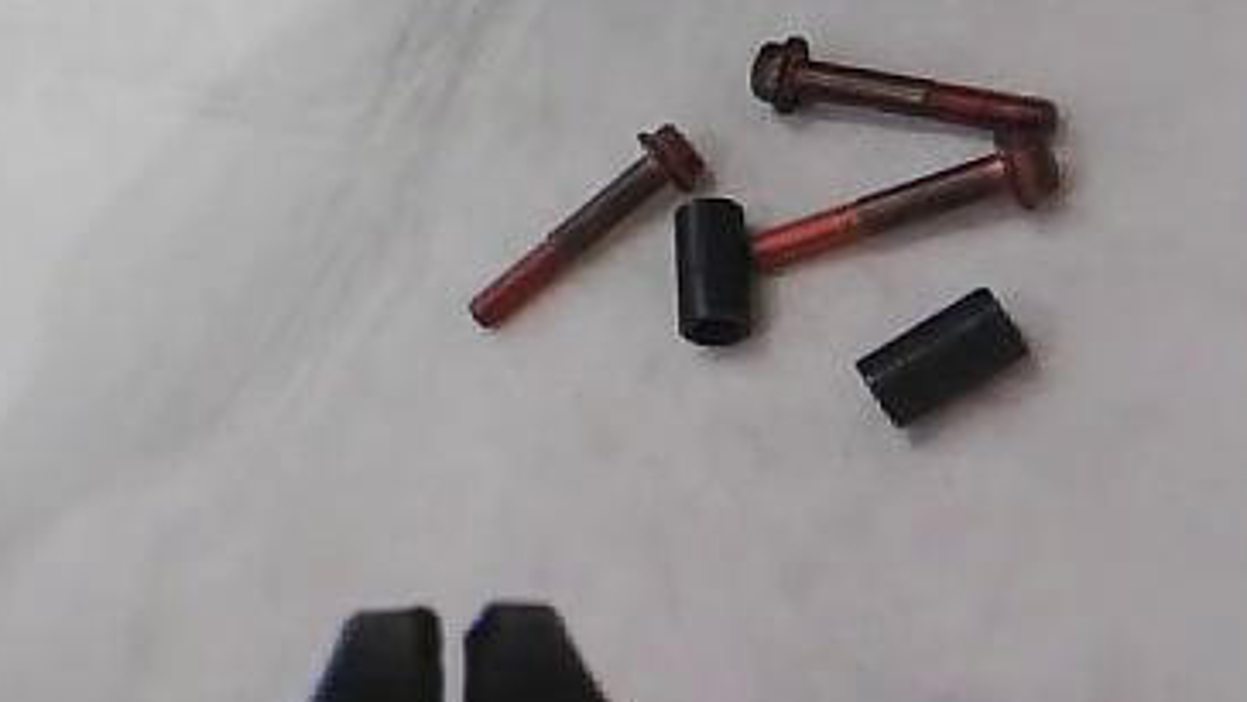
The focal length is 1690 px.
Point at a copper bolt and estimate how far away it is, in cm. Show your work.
Location: (1022, 169)
Edge pixels: (754, 238), (1054, 164)
Apparent span = √((1054 - 754)² + (238 - 164)²) = 309 px
True span ≈ 7.0 cm
Depth = focal length × true span / apparent span = 1690 × 7.0 / 309 = 38.3 cm
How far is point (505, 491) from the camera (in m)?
0.424
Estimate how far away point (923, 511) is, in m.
0.370
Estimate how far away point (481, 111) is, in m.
0.481
